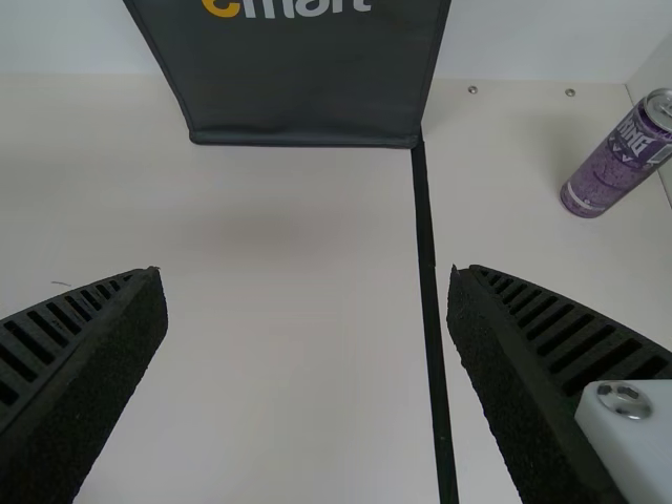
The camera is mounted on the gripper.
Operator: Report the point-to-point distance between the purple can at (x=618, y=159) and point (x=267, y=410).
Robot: approx 43.1 centimetres
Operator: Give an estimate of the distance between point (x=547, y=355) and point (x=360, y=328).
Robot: Straight line: 36.8 centimetres.
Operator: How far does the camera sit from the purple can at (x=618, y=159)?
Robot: It's roughly 41.0 centimetres from the lens.
